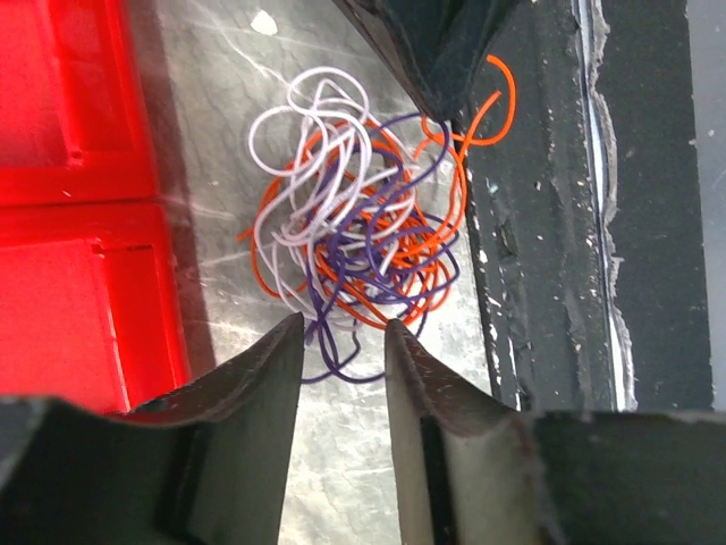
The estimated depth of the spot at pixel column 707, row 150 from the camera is 21.5 cm.
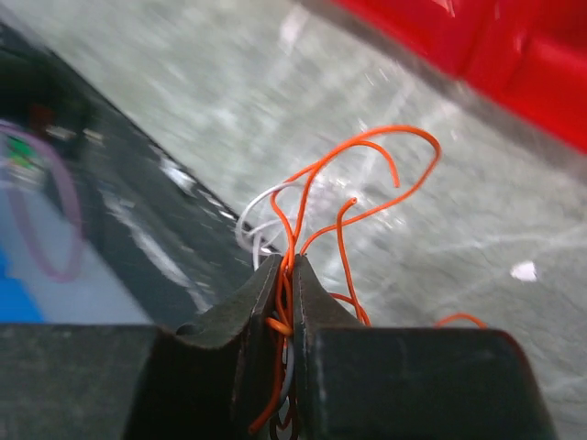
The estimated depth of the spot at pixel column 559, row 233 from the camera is 14.9 cm.
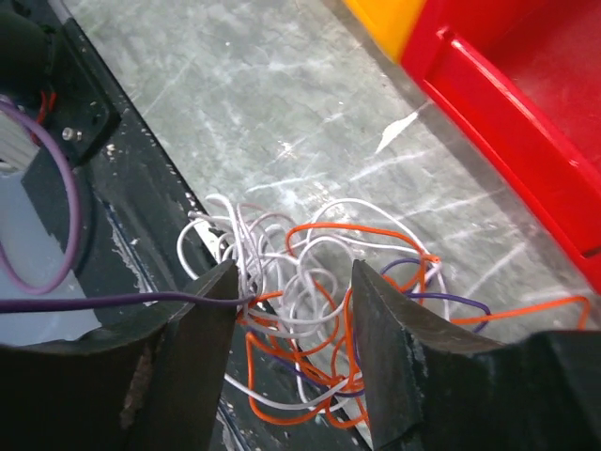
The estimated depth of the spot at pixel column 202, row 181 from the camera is 23.8 cm.
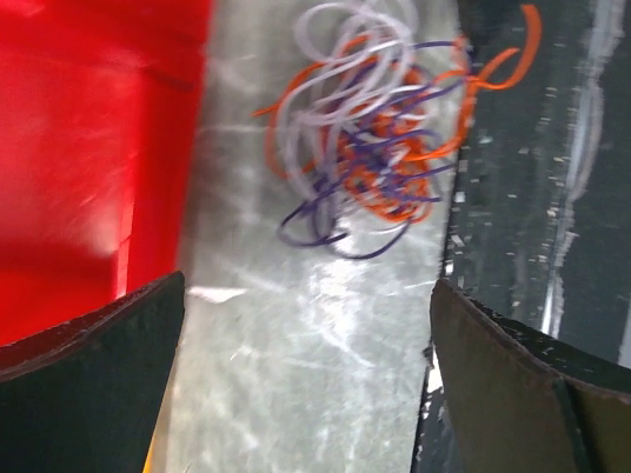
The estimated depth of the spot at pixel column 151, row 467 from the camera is 23.9 cm.
